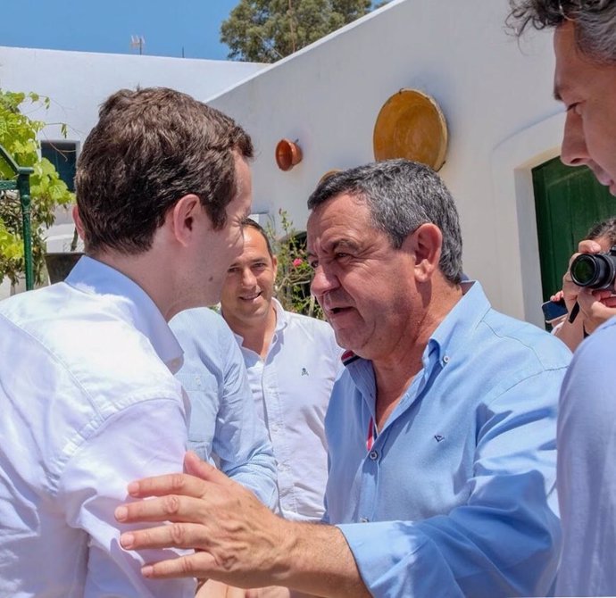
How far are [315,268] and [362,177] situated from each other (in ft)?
1.03

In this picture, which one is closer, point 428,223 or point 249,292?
point 428,223

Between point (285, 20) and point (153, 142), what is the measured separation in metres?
28.5

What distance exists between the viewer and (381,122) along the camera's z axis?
669cm

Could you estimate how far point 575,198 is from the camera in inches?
221

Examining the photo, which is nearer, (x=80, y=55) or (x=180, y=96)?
(x=180, y=96)

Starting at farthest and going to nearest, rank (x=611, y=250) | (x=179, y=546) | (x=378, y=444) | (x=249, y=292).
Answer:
(x=249, y=292), (x=611, y=250), (x=378, y=444), (x=179, y=546)

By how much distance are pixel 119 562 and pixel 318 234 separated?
1168mm

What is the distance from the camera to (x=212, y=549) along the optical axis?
1356 millimetres

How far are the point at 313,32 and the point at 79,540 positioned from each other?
2958 cm

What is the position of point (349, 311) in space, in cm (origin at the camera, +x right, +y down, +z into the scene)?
(10, 3, 220)

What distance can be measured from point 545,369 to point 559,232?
413cm

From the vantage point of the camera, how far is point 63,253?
16.2 ft

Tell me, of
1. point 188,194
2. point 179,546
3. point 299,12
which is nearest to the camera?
point 179,546

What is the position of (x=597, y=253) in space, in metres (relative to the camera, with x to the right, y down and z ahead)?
(0.90, -0.14, 2.74)

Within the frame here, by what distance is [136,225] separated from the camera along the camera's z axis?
1599mm

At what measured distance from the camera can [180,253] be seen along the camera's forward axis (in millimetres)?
1641

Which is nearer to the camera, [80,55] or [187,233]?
[187,233]

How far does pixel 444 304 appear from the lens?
2.17 meters

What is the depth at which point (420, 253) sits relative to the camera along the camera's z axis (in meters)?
2.18

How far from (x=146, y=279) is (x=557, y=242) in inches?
179

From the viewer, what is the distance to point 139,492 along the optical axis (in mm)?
1281

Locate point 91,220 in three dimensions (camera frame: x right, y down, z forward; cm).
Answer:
(-40, -15, 163)
